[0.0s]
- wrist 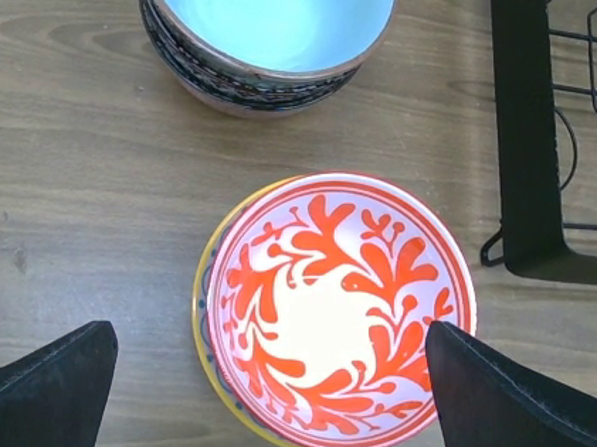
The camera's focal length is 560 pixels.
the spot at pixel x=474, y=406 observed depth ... 110 millimeters
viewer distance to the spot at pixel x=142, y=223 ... 297 millimeters
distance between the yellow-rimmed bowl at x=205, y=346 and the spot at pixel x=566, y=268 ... 184 millimeters
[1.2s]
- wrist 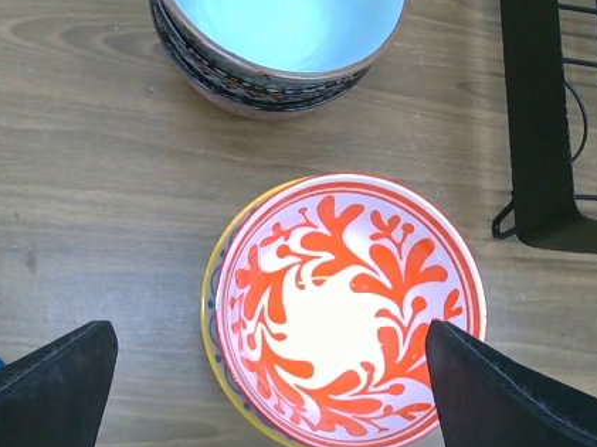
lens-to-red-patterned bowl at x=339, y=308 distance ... 268 millimeters
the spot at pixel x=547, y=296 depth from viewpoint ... 332 millimeters
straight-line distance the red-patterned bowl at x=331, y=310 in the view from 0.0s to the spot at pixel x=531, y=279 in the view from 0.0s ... 143 millimeters
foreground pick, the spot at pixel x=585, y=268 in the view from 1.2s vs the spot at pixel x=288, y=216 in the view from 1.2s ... the spot at pixel x=288, y=216 in the view from 1.2s
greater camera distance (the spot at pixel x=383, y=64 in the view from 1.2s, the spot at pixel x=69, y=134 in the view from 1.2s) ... the spot at pixel x=383, y=64 in the view from 1.2s
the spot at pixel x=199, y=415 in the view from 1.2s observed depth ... 277 millimeters
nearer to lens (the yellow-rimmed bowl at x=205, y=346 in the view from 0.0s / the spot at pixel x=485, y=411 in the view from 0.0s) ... the spot at pixel x=485, y=411 in the view from 0.0s
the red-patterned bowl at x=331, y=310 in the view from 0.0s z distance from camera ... 268 millimeters
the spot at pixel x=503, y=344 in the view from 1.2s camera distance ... 318 millimeters
